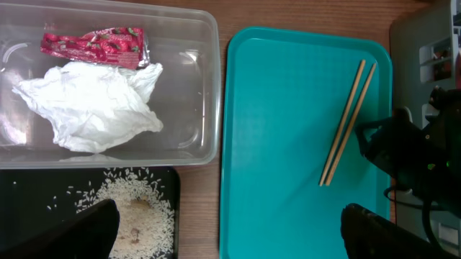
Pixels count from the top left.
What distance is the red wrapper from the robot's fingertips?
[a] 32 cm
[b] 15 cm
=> [a]
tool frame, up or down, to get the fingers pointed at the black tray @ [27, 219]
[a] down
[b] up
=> [a]
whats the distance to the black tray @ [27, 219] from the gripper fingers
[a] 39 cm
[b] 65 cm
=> [a]
